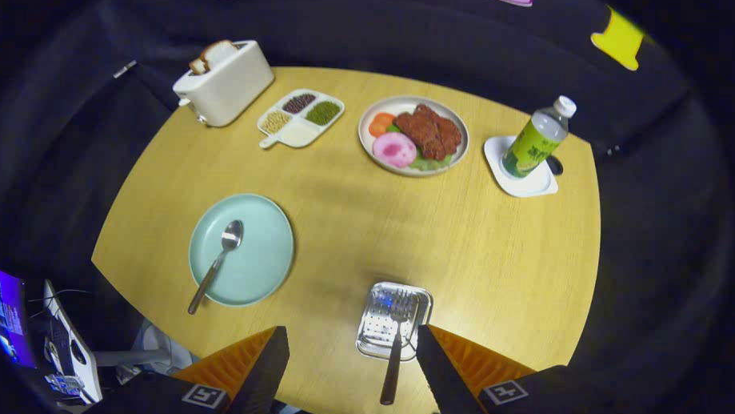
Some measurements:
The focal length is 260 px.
With pixel (500, 383) set to zero depth, the bottle @ (538, 138) sits at 240 mm.
The photo places the round wooden counter @ (348, 254) at a depth of 393 mm.
The spoon @ (217, 263) lies at roughly 379 mm from the camera.
